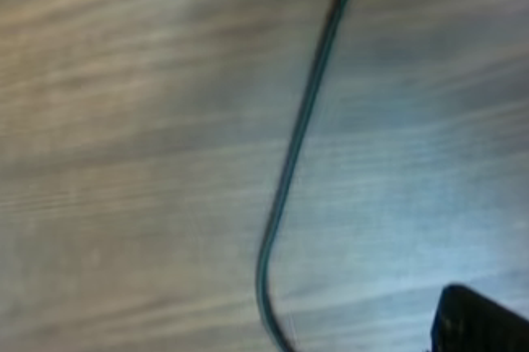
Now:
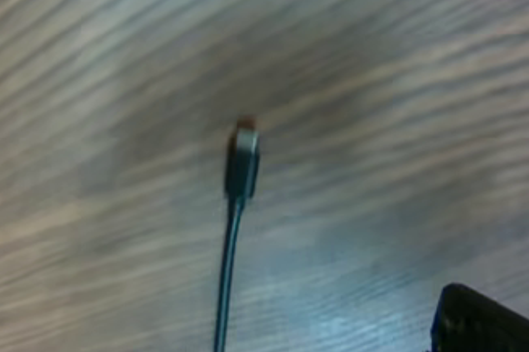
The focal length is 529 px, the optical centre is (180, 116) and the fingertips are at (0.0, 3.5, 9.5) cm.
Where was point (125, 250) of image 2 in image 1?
[214, 20]
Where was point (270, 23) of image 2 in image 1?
out of view
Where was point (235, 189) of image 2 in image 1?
out of view
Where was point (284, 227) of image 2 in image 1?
[392, 14]
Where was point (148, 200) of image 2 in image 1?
out of view
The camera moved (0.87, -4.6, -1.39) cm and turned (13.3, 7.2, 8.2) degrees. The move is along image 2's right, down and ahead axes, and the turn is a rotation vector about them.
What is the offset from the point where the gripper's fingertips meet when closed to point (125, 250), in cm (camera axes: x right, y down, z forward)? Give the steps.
In image 1: (214, 20)
Lens distortion: small
Without the rotation = (214, 20) rotated by (-13.3, -7.2, -8.2) degrees = (142, 145)
Shift in y = 145 - 250 = -105 px
Pixels from centre = 145 - 116 = 29 px
Depth = (focal length · move down - pixels from centre · move ahead) / shift = (529 · (-4.6) - 29 · (-1.39)) / (-105) = (-2433.4 - (-40.31)) / (-105) = -2393.09 / (-105) = 22.8 cm
Right of the camera = (x - centre x) · depth / focal length = (125 - 180) · 22.8 / 529 = -2.4 cm
Down from the camera = (y - centre y) · depth / focal length = (250 - 116) · 22.8 / 529 = 5.8 cm
From the fingertips = (right, down, depth) - fingertips = (-2.4, 5.8, 22.8) - (0.0, 3.5, 9.5) = (-2.4, 2.3, 13.3) cm
Between the fingers? no
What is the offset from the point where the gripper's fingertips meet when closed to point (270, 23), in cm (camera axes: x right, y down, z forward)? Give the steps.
In image 1: out of view, so can't triangulate
Estimated depth ≈ 19.7 cm
Right of the camera = (x - centre x) · depth / focal length = (270 - 180) · 19.7 / 529 = 3.4 cm
Down from the camera = (y - centre y) · depth / focal length = (23 - 116) · 19.7 / 529 = -3.5 cm
From the fingertips = (right, down, depth) - fingertips = (3.4, -3.5, 19.7) - (0.0, 3.5, 9.5) = (3.4, -7.0, 10.2) cm
Between the fingers? no
